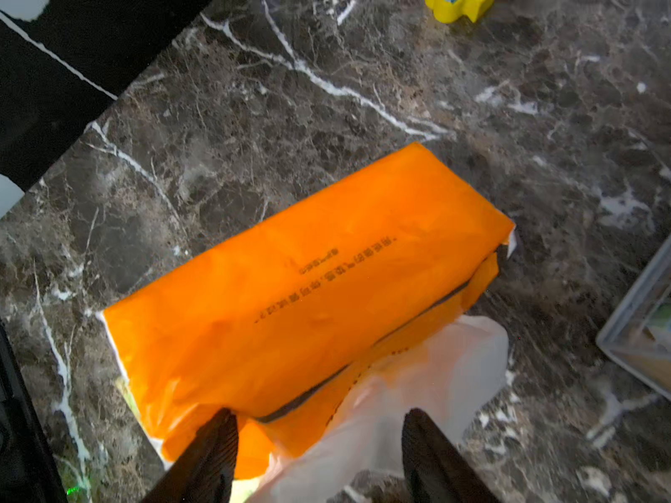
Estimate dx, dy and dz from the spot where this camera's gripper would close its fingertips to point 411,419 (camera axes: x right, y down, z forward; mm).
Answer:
(29, -5, -7)

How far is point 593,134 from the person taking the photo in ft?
0.704

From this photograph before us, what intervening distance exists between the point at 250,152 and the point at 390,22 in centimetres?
16.4

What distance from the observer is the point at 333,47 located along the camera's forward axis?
263 millimetres

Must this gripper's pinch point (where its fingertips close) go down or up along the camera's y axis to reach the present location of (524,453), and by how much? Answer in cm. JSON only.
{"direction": "down", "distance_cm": 6.5}

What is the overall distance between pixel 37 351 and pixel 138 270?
130 mm

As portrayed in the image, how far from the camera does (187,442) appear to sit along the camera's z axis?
0.285ft

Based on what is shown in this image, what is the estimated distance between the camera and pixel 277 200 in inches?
9.54

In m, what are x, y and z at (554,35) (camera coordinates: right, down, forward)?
(0.167, -0.155, 0.233)

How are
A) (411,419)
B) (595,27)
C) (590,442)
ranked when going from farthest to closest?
(595,27)
(590,442)
(411,419)

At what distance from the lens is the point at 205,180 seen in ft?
0.844

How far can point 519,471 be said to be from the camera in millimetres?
181

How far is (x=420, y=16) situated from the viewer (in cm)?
25.5

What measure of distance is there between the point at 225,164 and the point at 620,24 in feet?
1.059

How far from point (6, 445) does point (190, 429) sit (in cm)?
30.6

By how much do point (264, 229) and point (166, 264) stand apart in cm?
16.9

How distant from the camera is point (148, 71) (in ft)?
0.968

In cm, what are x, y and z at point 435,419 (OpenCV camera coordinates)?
(2.9, 4.5, 8.2)

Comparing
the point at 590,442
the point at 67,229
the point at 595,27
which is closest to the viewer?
the point at 590,442

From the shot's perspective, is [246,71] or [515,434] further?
[246,71]

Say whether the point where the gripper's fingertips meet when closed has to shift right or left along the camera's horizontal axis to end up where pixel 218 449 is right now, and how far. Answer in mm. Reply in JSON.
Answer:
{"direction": "left", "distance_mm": 28}

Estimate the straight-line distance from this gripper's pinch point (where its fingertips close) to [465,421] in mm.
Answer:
111

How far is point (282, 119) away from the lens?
257 mm

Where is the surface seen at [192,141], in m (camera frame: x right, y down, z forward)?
(-0.140, -0.100, 0.268)

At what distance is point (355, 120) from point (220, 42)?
0.171m

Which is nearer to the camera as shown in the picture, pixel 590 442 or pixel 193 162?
pixel 590 442
